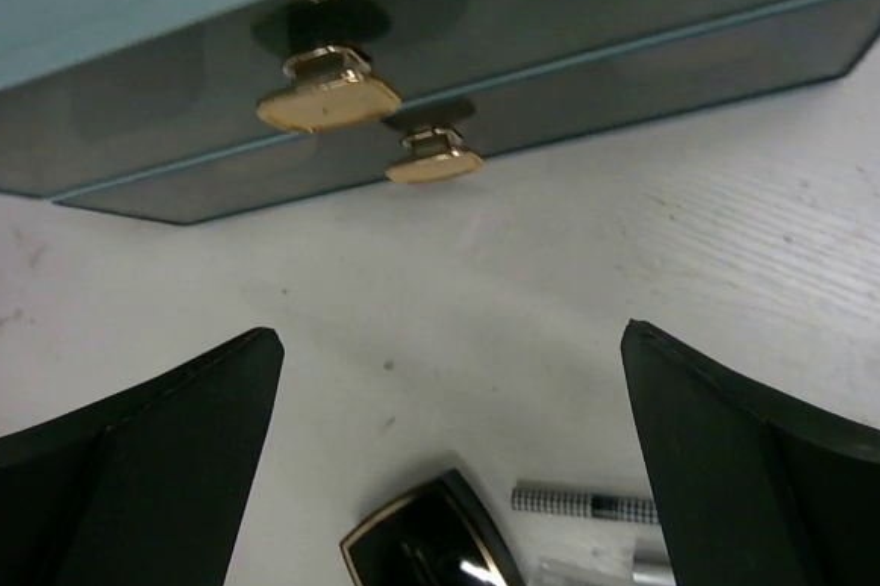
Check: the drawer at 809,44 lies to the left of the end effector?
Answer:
No.
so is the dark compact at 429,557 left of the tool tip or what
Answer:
Yes.
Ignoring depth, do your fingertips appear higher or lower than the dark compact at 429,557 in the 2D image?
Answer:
In the 2D image, the fingertips appear higher than the dark compact at 429,557.
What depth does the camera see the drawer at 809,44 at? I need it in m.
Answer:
That's 0.203m.
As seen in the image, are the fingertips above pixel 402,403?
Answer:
Yes.
